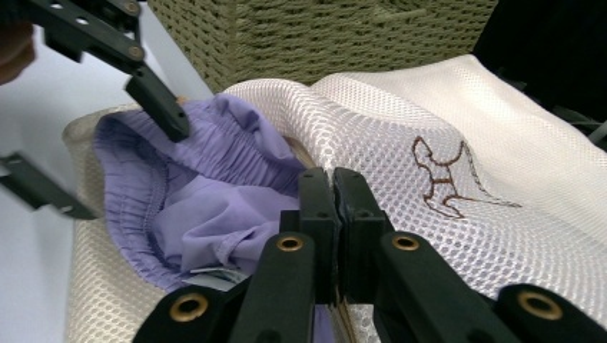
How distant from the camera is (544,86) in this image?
5.060 ft

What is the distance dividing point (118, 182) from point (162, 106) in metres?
0.050

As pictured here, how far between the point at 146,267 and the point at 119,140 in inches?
3.15

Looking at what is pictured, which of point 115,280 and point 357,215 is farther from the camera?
point 115,280

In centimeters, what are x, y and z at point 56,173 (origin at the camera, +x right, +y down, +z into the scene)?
(-17.3, 0.2, 21.7)

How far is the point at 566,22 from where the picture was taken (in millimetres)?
1398

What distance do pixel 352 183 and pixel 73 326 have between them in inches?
6.22

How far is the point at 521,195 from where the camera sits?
262 mm

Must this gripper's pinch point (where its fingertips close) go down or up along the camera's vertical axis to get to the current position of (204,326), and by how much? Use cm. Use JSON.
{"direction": "down", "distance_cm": 2.0}

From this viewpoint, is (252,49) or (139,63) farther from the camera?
(252,49)

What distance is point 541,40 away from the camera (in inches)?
58.64

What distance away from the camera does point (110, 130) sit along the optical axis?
0.182m

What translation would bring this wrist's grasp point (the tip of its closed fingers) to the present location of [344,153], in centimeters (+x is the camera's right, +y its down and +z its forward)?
(0.8, -1.4, 1.2)

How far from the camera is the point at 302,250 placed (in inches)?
2.63

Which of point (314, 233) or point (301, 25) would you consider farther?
point (301, 25)

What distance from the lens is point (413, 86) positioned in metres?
0.337

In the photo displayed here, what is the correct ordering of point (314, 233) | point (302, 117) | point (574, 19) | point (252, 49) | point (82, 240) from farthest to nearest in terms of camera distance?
point (574, 19) → point (252, 49) → point (82, 240) → point (302, 117) → point (314, 233)

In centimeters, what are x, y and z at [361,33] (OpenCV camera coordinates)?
(5.6, -13.2, 29.8)

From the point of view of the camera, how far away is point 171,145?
17.5 cm

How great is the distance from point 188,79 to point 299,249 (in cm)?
28.9

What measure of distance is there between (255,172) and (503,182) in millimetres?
222

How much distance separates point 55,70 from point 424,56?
391mm

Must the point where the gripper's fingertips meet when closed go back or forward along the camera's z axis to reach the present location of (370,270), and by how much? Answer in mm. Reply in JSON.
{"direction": "back", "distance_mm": 36}

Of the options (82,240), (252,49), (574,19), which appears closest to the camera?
(82,240)

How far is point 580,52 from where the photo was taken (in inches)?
54.59

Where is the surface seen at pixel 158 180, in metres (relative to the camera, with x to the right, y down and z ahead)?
(-0.086, 0.006, 0.184)

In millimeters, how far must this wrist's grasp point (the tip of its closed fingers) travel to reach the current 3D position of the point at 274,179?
64
